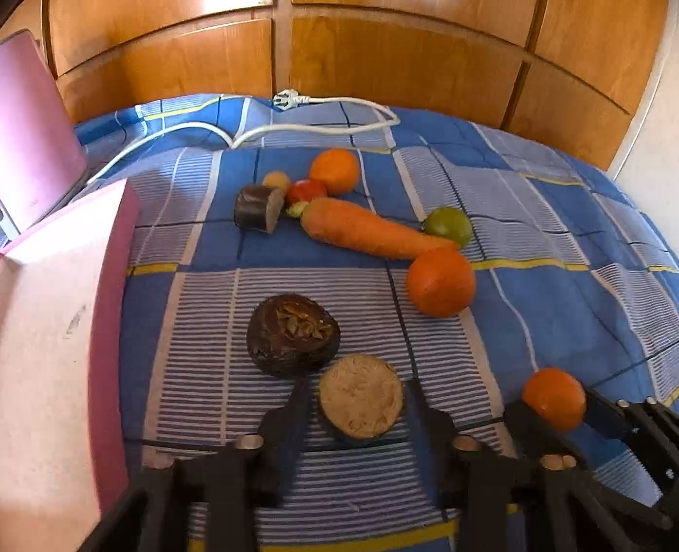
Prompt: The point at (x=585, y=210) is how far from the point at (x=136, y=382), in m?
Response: approximately 0.469 m

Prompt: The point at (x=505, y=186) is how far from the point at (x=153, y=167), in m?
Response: approximately 0.361 m

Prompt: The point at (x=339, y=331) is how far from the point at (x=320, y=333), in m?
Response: approximately 0.011 m

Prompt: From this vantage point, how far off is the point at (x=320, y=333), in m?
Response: approximately 0.131 m

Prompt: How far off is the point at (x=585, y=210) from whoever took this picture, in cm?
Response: approximately 28.0 cm

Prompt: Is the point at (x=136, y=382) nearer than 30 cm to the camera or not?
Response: yep

